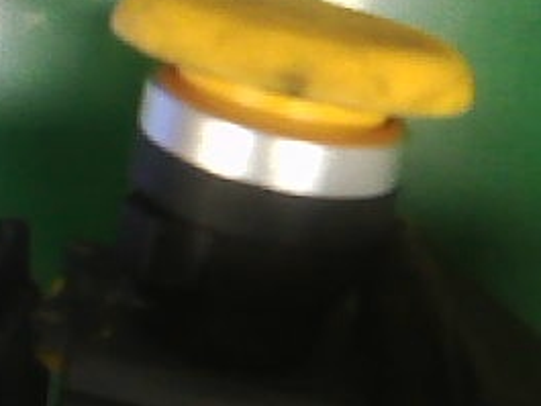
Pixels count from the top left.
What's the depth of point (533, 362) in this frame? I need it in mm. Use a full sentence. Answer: The z-distance from the camera to point (533, 362) is 94 mm.
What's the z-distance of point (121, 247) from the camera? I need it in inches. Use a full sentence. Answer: Looking through the camera, point (121, 247) is about 4.6 in away.
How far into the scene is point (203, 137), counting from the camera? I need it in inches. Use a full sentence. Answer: Along the camera's viewing axis, point (203, 137) is 4.2 in out.
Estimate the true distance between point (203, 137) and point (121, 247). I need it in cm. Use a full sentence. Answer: The real-world distance between point (203, 137) and point (121, 247) is approximately 1.8 cm.
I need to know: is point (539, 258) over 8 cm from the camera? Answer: yep
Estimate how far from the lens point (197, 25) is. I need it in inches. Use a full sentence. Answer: The distance between the lens and point (197, 25) is 4.2 in.
